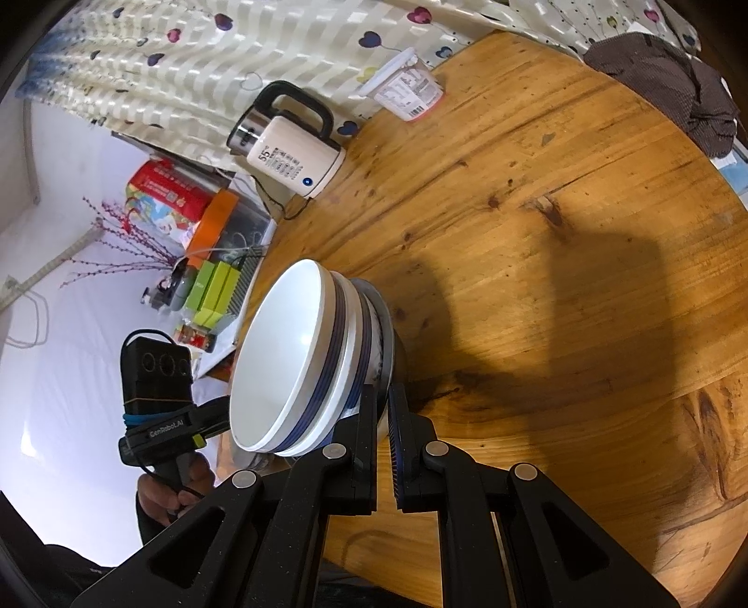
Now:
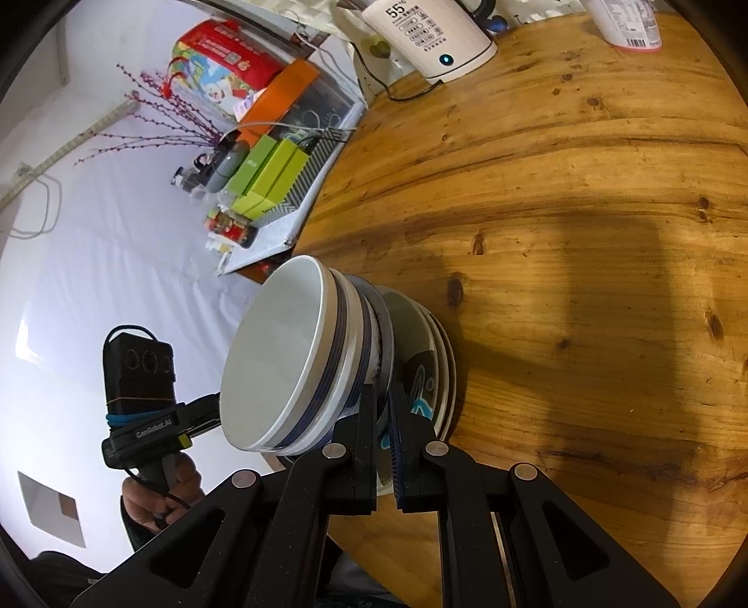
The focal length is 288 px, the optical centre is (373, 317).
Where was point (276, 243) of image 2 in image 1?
[227, 345]
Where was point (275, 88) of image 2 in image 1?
[206, 220]
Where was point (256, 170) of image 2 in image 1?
[204, 290]
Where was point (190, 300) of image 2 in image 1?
hidden
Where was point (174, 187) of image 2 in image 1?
[144, 306]
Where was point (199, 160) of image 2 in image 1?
[161, 285]
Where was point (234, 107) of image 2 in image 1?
[180, 237]
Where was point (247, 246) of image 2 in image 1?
[210, 351]
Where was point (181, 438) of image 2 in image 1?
moved
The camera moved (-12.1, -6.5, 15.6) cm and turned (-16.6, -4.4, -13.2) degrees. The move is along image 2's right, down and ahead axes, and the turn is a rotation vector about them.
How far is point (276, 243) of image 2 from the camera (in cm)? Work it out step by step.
Same point in image 1: (227, 345)
Lens distortion: too large to triangulate
Depth: about 56.4 cm
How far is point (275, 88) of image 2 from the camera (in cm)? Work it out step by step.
Same point in image 1: (206, 220)
Lens distortion: too large to triangulate
Depth: about 47.8 cm
